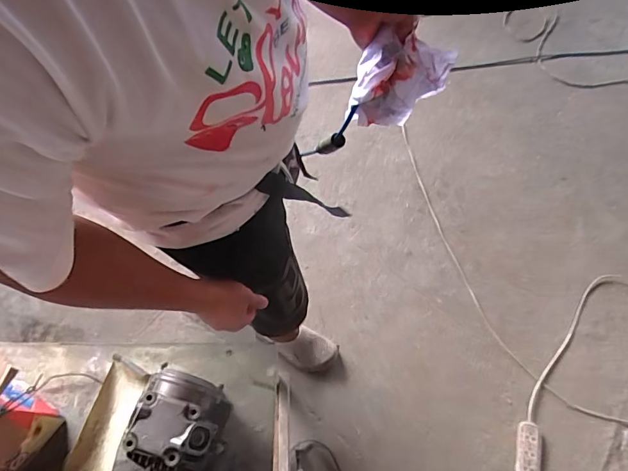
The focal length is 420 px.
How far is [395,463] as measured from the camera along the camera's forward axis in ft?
3.722

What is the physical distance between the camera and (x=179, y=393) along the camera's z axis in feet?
1.917

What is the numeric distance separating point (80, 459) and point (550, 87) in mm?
1969

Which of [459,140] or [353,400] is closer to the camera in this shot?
[353,400]

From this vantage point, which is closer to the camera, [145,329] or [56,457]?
[56,457]

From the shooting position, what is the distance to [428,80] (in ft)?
2.206

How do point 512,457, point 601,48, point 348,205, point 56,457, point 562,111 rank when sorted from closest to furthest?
point 56,457
point 512,457
point 348,205
point 562,111
point 601,48

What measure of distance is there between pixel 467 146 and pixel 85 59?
1.622 metres

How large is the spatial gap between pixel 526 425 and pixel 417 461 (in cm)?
31.9

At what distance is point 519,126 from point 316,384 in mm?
1248

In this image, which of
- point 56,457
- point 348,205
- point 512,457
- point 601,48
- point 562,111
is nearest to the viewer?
point 56,457

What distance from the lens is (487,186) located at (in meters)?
1.523

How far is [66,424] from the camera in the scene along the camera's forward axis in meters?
0.659

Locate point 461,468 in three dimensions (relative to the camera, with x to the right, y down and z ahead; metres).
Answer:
(0.392, 0.622, 1.124)

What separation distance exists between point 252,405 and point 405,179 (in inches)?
43.43

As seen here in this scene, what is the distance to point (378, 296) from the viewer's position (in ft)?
4.426

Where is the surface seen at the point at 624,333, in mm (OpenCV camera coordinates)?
(928, 294, 1261)

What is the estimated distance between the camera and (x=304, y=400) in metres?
1.214

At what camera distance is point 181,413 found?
56.6cm

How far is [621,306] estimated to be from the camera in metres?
1.294

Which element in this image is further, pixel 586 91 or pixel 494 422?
pixel 586 91

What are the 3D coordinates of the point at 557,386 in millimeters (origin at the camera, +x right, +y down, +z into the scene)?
(686, 427, 1190)

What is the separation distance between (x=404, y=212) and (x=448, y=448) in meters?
0.744
